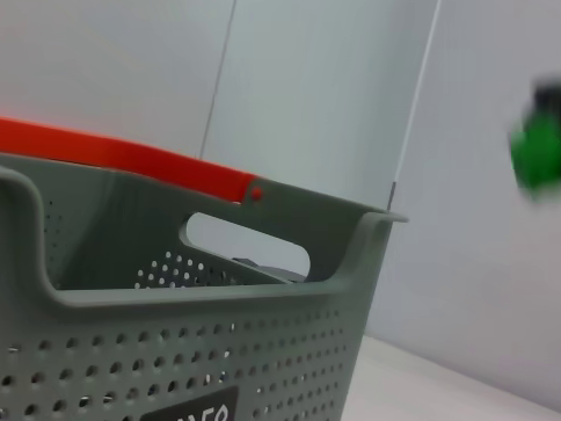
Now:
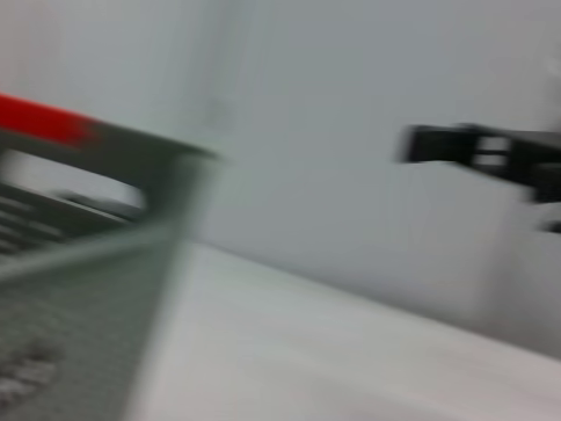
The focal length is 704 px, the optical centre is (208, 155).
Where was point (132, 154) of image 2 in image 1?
[305, 214]
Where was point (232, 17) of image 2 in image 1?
[410, 98]
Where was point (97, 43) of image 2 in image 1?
[273, 116]
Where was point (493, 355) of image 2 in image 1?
out of view
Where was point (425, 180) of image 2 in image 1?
out of view
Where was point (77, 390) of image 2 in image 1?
out of view
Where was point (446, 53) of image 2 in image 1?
out of view
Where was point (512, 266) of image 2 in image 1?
out of view
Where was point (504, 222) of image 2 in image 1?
out of view
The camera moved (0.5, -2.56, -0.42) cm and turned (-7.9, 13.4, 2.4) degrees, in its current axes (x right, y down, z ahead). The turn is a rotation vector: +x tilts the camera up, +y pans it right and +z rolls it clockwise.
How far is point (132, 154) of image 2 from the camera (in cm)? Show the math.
Match in image 1: (305, 214)
Lens distortion: small
Corrected for the turn = (305, 214) rotated by (7.9, -13.4, -2.4) degrees = (140, 116)
Shift in y = 116 − 154 = -38 px
Pixels from centre = 116 − 155 = -39 px
Depth = (focal length × move down − pixels from centre × move ahead) ÷ shift = (704 × (-2.56) − (-39) × (-0.42)) ÷ (-38) = (-1802.24 − 16.38) ÷ (-38) = -1818.62 ÷ (-38) = 47.9 cm
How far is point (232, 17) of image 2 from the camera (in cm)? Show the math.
Match in image 1: (410, 98)
Lens distortion: small
Corrected for the turn = (410, 98) rotated by (7.9, -13.4, -2.4) degrees = (238, -3)
Shift in y = -3 − 17 = -20 px
Pixels from centre = -3 − 155 = -158 px
Depth = (focal length × move down − pixels from centre × move ahead) ÷ shift = (704 × (-2.56) − (-158) × (-0.42)) ÷ (-20) = (-1802.24 − 66.36) ÷ (-20) = -1868.6 ÷ (-20) = 93.4 cm
